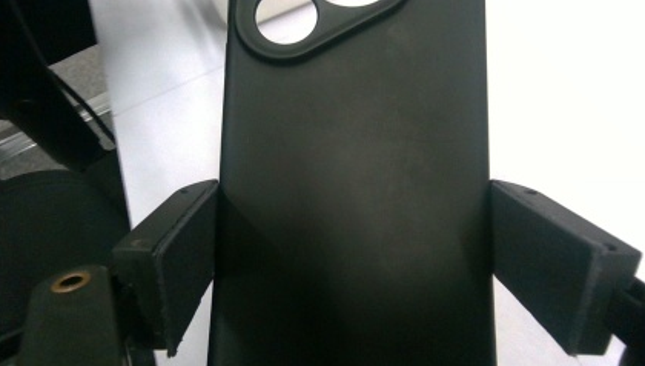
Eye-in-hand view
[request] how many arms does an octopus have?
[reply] eight arms
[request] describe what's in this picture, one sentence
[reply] A black phone case with camera cutouts is held between two dark gripper jaws over a white surface.
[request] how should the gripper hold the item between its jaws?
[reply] lightly by the side edges, no bending
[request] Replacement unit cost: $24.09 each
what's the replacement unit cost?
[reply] The replacement unit costs $24.09.
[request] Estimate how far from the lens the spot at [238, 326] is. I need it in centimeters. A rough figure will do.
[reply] 8 cm
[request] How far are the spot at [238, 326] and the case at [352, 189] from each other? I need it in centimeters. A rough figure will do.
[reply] 4 cm
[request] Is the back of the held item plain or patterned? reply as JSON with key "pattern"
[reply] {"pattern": "plain"}
